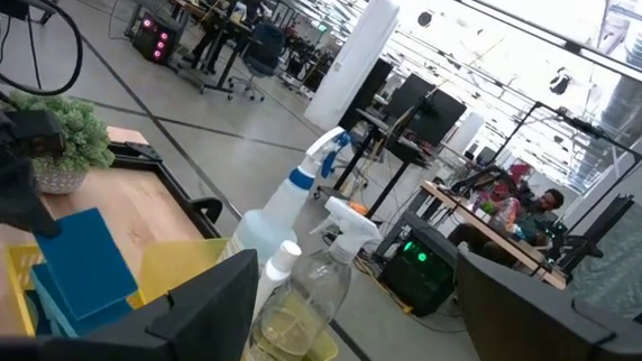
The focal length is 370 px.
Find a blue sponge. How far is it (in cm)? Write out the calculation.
Pixel: (92, 279)
Edge pixels: (57, 220), (102, 308)
Size in the image = √((102 - 57)² + (308 - 220)²) = 99 px
Real size ≈ 10.3 cm
Distance = focal length × real size / size in the image = 370 × 10.3 / 99 = 38.5 cm
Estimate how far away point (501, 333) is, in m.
0.082
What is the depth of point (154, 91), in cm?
400.7
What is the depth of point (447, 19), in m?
4.764
